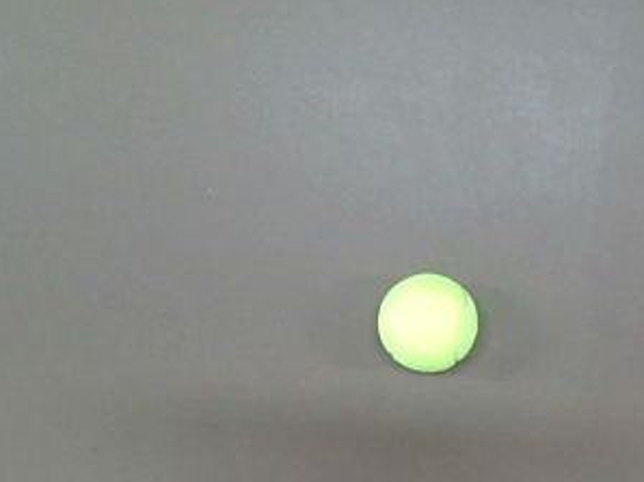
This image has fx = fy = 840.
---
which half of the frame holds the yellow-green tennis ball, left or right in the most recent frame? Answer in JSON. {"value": "right"}
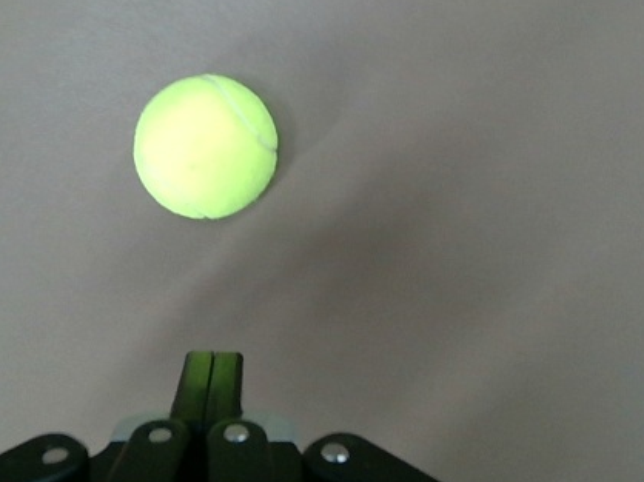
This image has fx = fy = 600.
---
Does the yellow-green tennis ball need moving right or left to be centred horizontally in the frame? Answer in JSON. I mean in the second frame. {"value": "right"}
